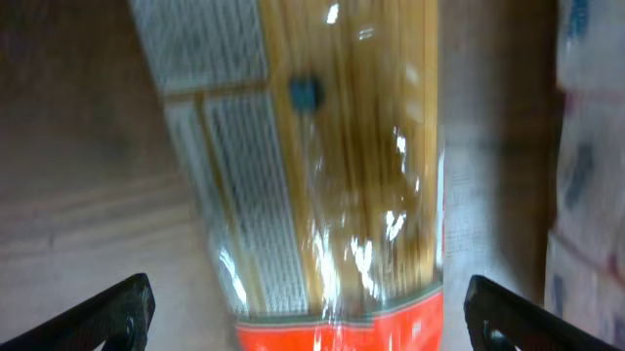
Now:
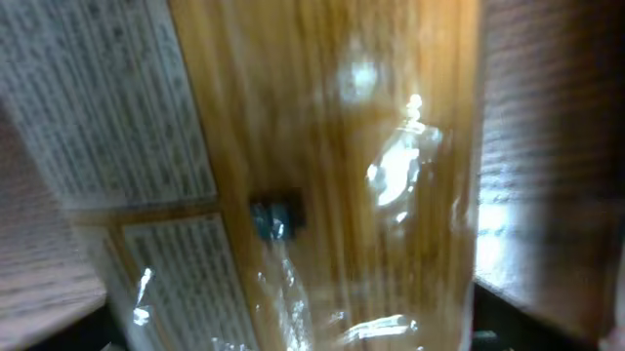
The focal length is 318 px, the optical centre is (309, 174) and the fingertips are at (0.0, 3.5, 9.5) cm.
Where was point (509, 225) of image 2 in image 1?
[474, 138]
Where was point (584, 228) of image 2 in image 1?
[534, 140]
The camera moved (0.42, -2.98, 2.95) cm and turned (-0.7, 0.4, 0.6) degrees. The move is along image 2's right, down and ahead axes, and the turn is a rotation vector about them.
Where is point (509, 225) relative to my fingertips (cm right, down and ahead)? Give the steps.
Same point in image 1: (474, 138)
Lens distortion: small
Corrected for the turn = (474, 138) rotated by (0.7, -0.4, -0.6) degrees = (471, 132)
Shift in y = 132 - 225 = -93 px
Pixels from centre = 132 - 174 = -42 px
Depth = (focal length · move down - pixels from centre · move ahead) / shift = (318 · (-2.98) - (-42) · 2.95) / (-93) = (-947.64 - (-123.9)) / (-93) = -823.74 / (-93) = 8.9 cm
Right of the camera = (x - centre x) · depth / focal length = (509 - 309) · 8.9 / 318 = 5.6 cm
Down from the camera = (y - centre y) · depth / focal length = (225 - 174) · 8.9 / 318 = 1.4 cm
From the fingertips = (right, down, depth) - fingertips = (5.6, 1.4, 8.9) - (0.0, 3.5, 9.5) = (5.6, -2.1, -0.6) cm
If I closed now, would that point be between the fingertips? no
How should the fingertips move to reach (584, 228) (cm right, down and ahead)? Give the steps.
Same point in image 1: (534, 140)
Lens distortion: small
Corrected for the turn = (534, 140) rotated by (0.7, -0.4, -0.6) degrees = (531, 134)
Shift in y = 134 - 228 = -94 px
Pixels from centre = 134 - 174 = -40 px
Depth = (focal length · move down - pixels from centre · move ahead) / shift = (318 · (-2.98) - (-40) · 2.95) / (-94) = (-947.64 - (-118)) / (-94) = -829.64 / (-94) = 8.8 cm
Right of the camera = (x - centre x) · depth / focal length = (584 - 309) · 8.8 / 318 = 7.6 cm
Down from the camera = (y - centre y) · depth / focal length = (228 - 174) · 8.8 / 318 = 1.5 cm
From the fingertips = (right, down, depth) - fingertips = (7.6, 1.5, 8.8) - (0.0, 3.5, 9.5) = (7.6, -2.0, -0.7) cm
If I closed now, would that point be between the fingertips? no
